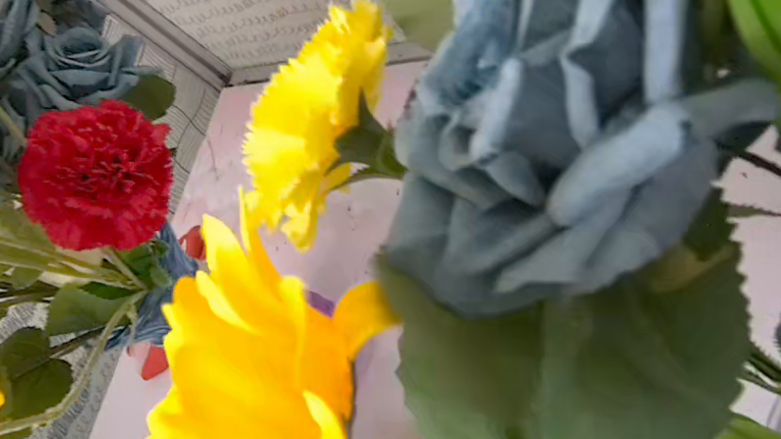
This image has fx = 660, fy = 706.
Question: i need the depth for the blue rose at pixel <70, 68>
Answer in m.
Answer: 0.402

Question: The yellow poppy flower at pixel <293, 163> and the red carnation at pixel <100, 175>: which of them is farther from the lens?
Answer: red carnation

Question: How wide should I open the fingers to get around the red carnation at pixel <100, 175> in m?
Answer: 0.071

